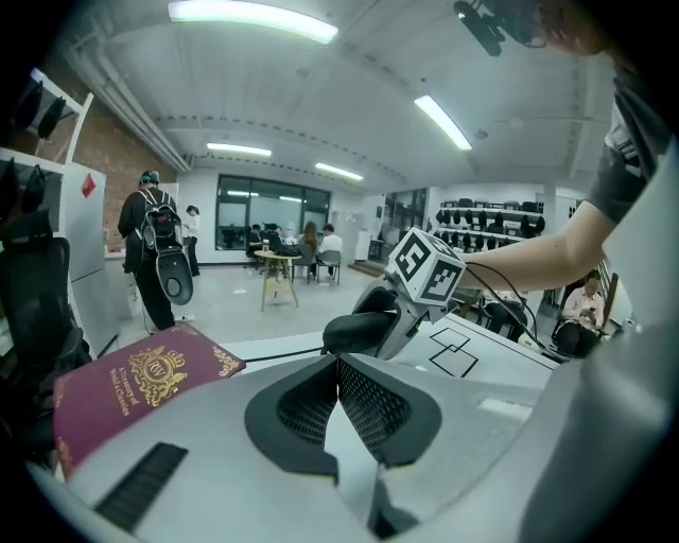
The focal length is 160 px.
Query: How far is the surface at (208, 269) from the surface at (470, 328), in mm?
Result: About 4585 millimeters.
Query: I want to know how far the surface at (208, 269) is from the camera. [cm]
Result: About 328.3 centimeters.
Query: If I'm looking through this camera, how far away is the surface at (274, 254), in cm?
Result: About 183.8 centimeters.
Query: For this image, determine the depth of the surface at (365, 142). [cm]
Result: About 252.3 centimeters.
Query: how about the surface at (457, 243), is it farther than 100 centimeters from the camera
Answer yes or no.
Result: Yes.
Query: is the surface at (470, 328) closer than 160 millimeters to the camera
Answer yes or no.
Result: No.
